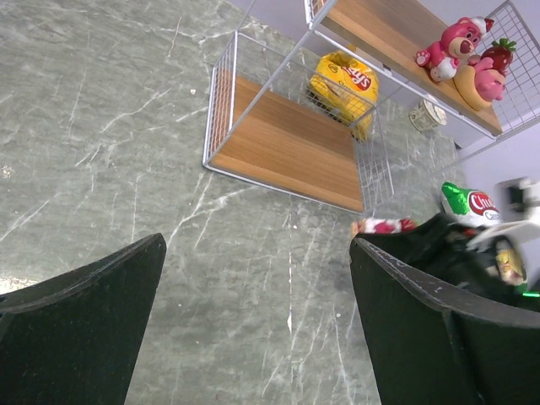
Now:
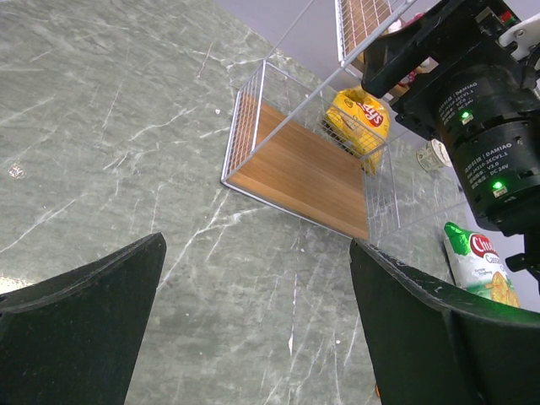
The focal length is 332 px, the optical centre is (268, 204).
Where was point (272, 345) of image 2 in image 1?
[270, 326]
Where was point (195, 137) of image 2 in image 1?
[171, 122]
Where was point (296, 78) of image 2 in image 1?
[275, 46]
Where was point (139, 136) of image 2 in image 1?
[110, 126]
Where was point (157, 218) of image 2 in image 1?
[138, 211]
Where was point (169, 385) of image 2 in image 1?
[167, 377]
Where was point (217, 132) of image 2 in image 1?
[194, 114]
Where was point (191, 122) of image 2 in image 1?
[166, 106]
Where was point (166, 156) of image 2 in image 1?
[142, 145]
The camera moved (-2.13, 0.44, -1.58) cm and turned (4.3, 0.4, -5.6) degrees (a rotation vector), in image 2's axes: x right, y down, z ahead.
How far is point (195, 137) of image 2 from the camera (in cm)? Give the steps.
Same point in image 1: (171, 122)
Lens distortion: small
With the camera's turn undone = (171, 122) rotated by (-4.3, -0.4, 5.6) degrees = (177, 139)
Parallax in x = 177 - 195 = -18 px
Pixels from centre = 177 - 268 = -91 px
Depth = (focal length × move right - pixels from centre × move ahead) / parallax = (332 × (-2.13) - (-91) × (-1.58)) / (-18) = (-707.16 - 143.78) / (-18) = -850.94 / (-18) = 47.3 cm
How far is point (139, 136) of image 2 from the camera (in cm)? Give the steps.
Same point in image 1: (110, 126)
Lens distortion: small
With the camera's turn undone = (110, 126) rotated by (-4.3, -0.4, 5.6) degrees = (117, 137)
Parallax in x = 117 - 139 = -22 px
Pixels from centre = 117 - 268 = -151 px
Depth = (focal length × move right - pixels from centre × move ahead) / parallax = (332 × (-2.13) - (-151) × (-1.58)) / (-22) = (-707.16 - 238.58) / (-22) = -945.74 / (-22) = 43.0 cm
